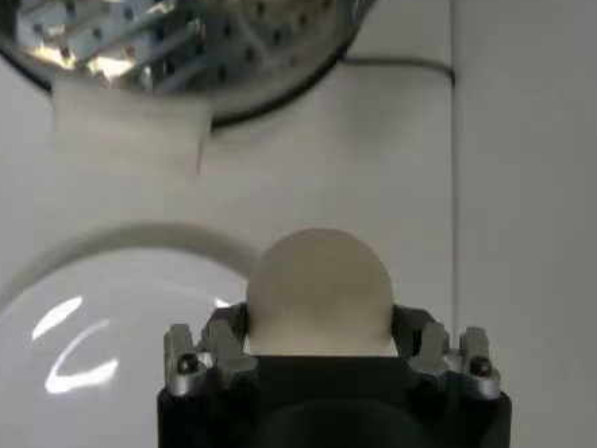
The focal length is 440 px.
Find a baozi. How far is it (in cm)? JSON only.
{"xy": [318, 290], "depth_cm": 21.4}
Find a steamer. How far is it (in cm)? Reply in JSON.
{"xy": [151, 60], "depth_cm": 30.5}
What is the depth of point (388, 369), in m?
0.158
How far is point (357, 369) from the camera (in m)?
0.156
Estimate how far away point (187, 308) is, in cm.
42.0
